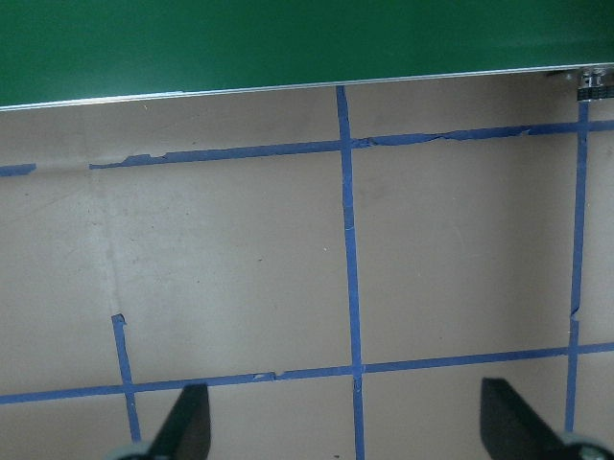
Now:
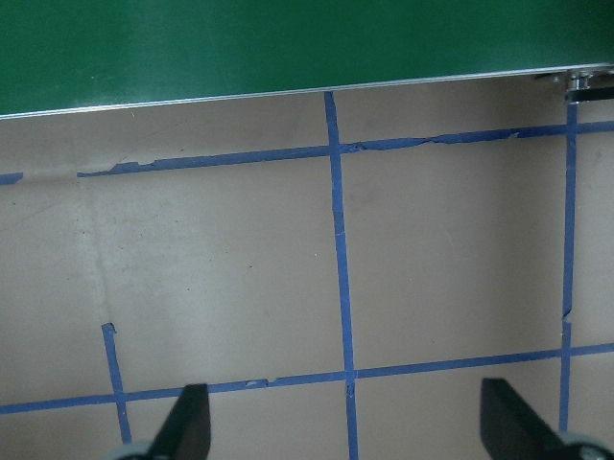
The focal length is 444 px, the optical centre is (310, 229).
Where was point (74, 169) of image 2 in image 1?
[86, 160]
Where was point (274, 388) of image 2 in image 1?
[282, 381]
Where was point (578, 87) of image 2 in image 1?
[590, 85]
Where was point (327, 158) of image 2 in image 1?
[338, 153]
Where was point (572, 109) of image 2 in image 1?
[583, 107]
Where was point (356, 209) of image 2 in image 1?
[366, 204]
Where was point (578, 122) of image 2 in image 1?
[590, 120]
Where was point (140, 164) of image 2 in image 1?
[152, 156]
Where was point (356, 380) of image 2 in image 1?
[363, 375]
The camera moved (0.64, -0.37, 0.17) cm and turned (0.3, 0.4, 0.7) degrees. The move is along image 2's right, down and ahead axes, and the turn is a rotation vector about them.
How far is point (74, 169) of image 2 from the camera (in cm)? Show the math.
Match in image 1: (86, 160)
Lens distortion: small
With the camera's turn undone = (86, 160) rotated by (-0.3, -0.4, -0.7) degrees = (81, 165)
Parallax in x = 81 - 74 = 7 px, too small to triangulate
Estimated depth ≈ 43.2 cm
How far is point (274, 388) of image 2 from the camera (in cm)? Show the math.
Match in image 1: (282, 381)
Lens distortion: small
With the camera's turn undone = (282, 381) rotated by (-0.3, -0.4, -0.7) degrees = (281, 384)
Parallax in x = 281 - 274 = 7 px, too small to triangulate
Estimated depth ≈ 48.2 cm
